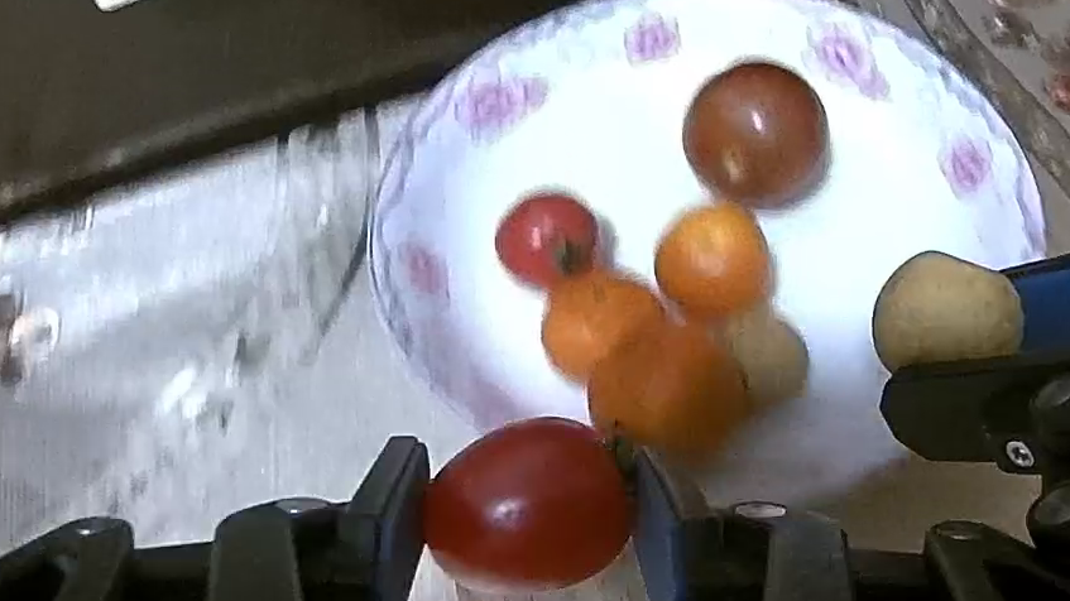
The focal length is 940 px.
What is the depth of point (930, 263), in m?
0.156
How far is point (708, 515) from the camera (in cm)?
11.5
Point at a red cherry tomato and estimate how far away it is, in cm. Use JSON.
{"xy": [535, 510], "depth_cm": 13.9}
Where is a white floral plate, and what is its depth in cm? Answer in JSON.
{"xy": [576, 105], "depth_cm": 29.5}
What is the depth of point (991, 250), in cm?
22.8
